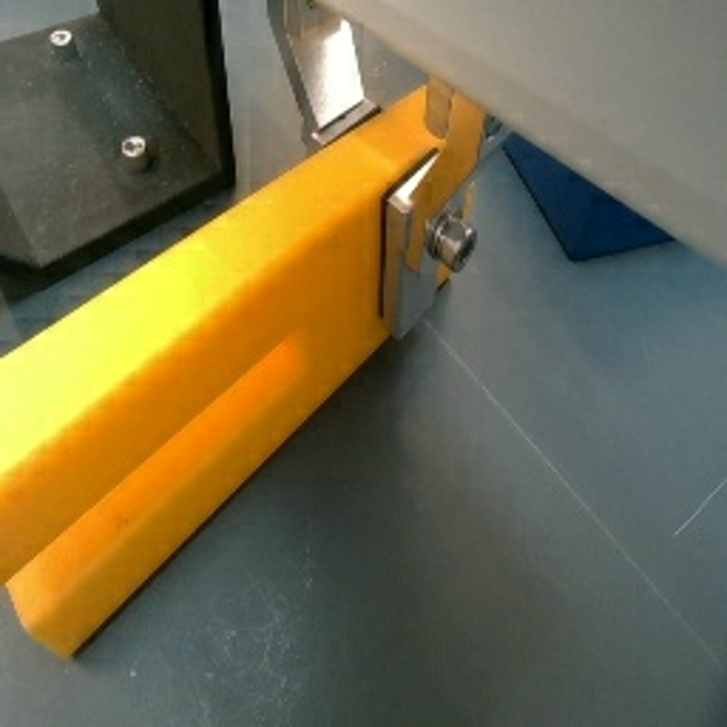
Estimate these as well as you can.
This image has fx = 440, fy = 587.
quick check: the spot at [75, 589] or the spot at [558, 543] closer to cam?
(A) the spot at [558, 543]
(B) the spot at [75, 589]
B
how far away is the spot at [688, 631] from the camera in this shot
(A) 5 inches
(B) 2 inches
A
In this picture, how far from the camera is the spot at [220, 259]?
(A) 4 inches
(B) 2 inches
A
